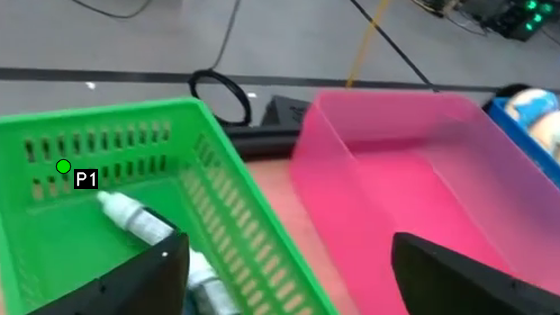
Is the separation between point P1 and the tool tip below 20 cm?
Yes.
